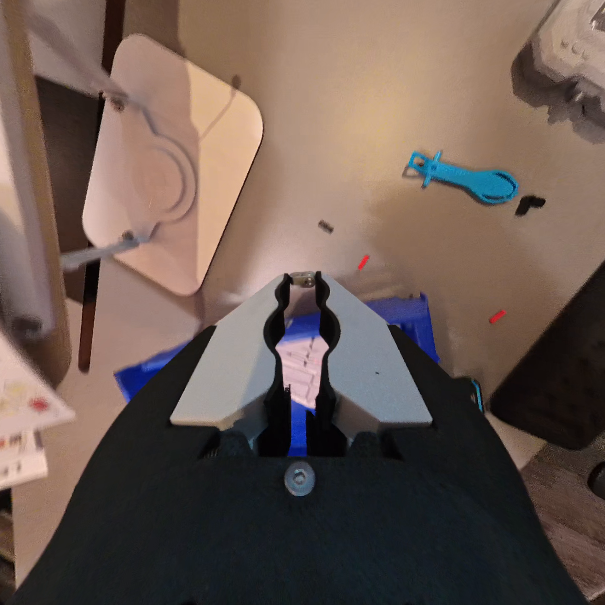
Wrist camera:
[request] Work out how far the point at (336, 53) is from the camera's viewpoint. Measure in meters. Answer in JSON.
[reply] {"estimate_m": 0.221}
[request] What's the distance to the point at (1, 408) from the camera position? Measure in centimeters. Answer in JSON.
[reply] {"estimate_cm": 14.2}
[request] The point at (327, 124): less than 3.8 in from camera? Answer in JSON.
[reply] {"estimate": false}
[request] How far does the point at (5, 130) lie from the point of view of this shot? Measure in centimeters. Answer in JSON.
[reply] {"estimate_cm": 11.1}
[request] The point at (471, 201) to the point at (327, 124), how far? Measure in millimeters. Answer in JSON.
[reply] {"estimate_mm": 152}
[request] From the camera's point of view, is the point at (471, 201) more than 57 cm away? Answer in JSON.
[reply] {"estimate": false}
